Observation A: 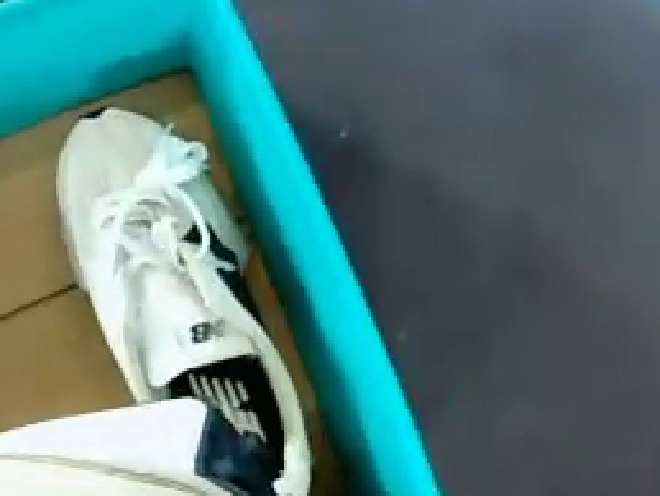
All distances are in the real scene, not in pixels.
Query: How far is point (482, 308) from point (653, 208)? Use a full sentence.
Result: The direct distance between point (482, 308) and point (653, 208) works out to 10.0 in.
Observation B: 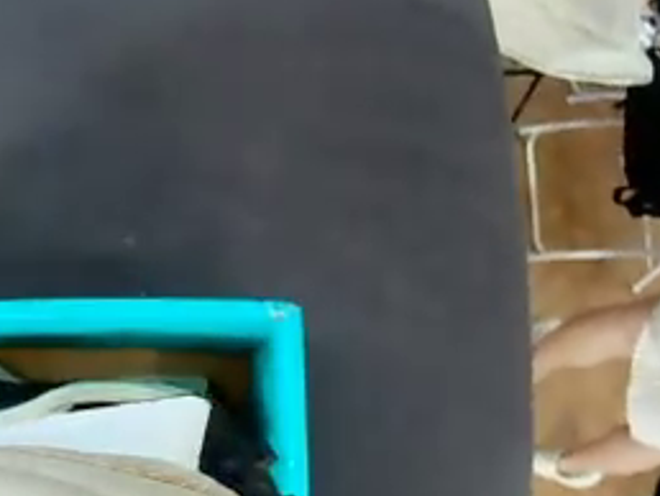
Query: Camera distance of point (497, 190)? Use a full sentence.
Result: The z-distance from the camera to point (497, 190) is 18.4 in.
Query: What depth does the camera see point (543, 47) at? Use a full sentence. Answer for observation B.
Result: The estimated depth of point (543, 47) from the camera is 43.3 in.
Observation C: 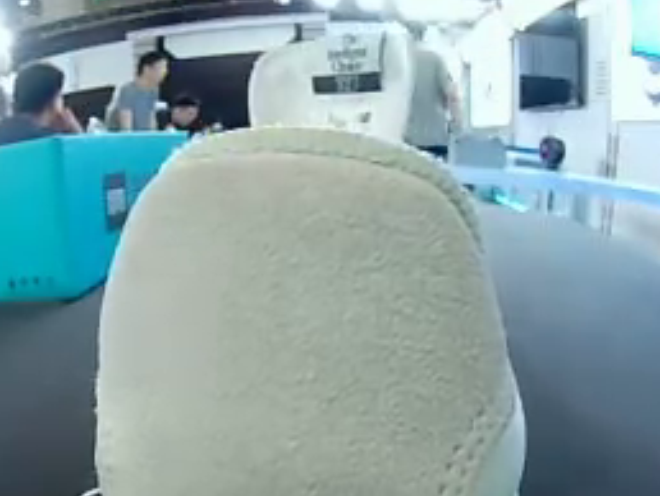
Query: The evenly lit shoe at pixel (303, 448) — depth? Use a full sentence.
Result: The estimated depth of the evenly lit shoe at pixel (303, 448) from the camera is 2.0 in.
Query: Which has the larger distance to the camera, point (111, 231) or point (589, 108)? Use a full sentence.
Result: Out of point (111, 231) and point (589, 108), the one further from the camera is point (589, 108).
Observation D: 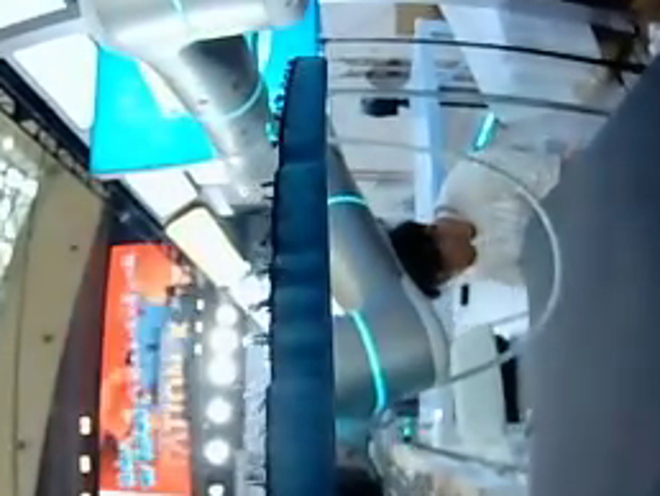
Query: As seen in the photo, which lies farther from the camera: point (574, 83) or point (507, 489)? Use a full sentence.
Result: Given point (574, 83) and point (507, 489), the farther one from the lens is point (507, 489).
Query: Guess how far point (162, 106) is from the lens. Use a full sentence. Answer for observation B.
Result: The distance from the camera to point (162, 106) is 16.0 in.
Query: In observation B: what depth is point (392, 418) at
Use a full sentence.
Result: The estimated depth of point (392, 418) from the camera is 15.4 in.
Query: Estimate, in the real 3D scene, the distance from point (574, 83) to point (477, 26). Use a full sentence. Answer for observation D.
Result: Between point (574, 83) and point (477, 26), the distance is 17.1 in.
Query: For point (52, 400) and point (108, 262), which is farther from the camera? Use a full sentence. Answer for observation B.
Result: Given point (52, 400) and point (108, 262), the farther one from the lens is point (108, 262).
